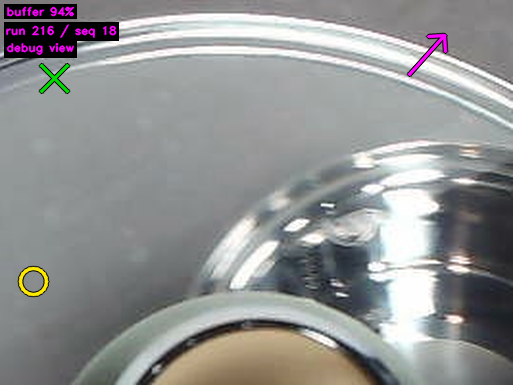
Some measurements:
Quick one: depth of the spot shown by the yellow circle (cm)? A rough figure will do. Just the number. 60
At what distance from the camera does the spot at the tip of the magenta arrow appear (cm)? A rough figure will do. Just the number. 68
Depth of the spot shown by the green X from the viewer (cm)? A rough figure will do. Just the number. 19
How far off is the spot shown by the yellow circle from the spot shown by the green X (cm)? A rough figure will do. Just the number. 43
